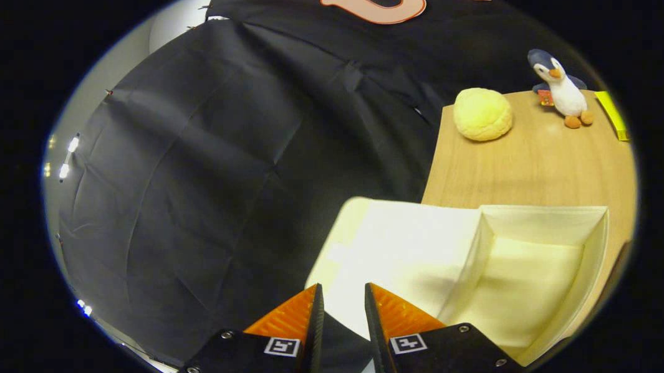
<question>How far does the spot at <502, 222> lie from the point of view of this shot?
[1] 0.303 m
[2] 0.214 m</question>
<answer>2</answer>
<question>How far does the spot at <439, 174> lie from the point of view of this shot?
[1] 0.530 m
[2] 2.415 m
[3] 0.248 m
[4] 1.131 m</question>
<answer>1</answer>
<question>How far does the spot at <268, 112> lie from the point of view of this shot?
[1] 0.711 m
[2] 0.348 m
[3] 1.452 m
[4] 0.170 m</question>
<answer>1</answer>
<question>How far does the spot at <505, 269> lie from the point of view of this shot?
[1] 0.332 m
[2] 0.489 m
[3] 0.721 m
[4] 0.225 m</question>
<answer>4</answer>
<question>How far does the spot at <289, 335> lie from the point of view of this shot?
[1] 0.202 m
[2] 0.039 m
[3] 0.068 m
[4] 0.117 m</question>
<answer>3</answer>
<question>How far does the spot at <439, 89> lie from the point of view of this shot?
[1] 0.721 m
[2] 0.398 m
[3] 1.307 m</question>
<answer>1</answer>
